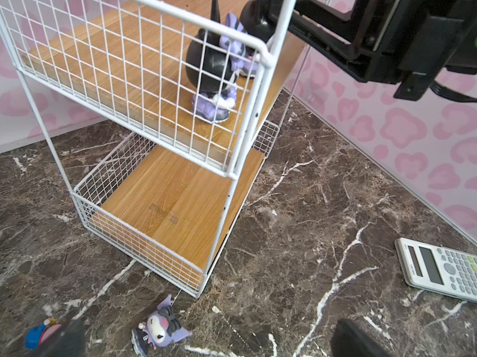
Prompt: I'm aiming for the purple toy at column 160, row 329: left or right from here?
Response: Confirmed: left.

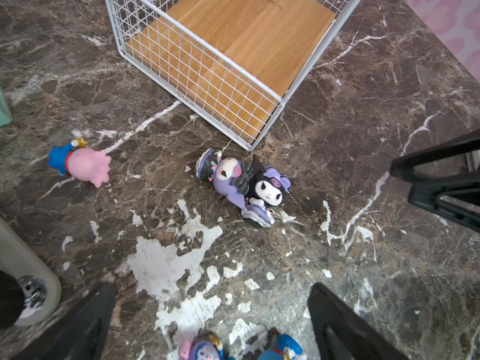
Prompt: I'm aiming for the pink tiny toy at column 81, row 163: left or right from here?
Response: Confirmed: left.

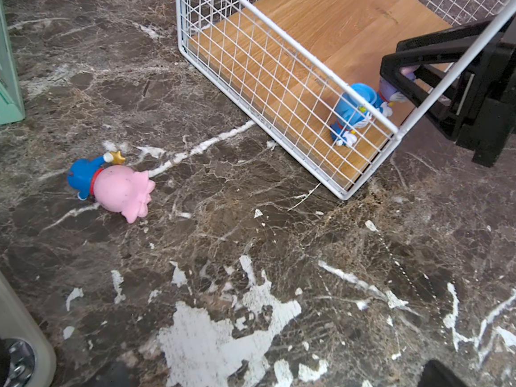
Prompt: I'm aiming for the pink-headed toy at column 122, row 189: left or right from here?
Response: Confirmed: left.

